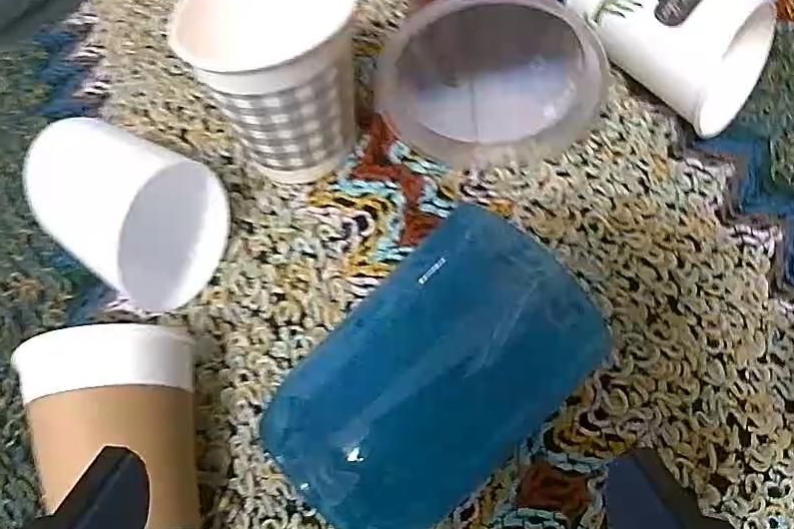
- How long is it, the blue cup seen at x=399, y=414?
a. 99 mm
b. 51 mm
- a. 99 mm
- I'm curious how wide the blue cup seen at x=399, y=414 is.
a. 143 mm
b. 30 mm
c. 66 mm
- c. 66 mm
- How far from the blue cup seen at x=399, y=414 is the brown-sleeved paper cup seen at x=111, y=383?
a. 19 mm
b. 9 mm
c. 42 mm
d. 92 mm
- d. 92 mm
- Depth to the plain white cup seen at x=139, y=212, please.
a. 425 mm
b. 104 mm
c. 52 mm
d. 210 mm
- d. 210 mm
- Let me know the depth of the brown-sleeved paper cup seen at x=111, y=383.
a. 38 mm
b. 183 mm
c. 17 mm
d. 83 mm
- b. 183 mm
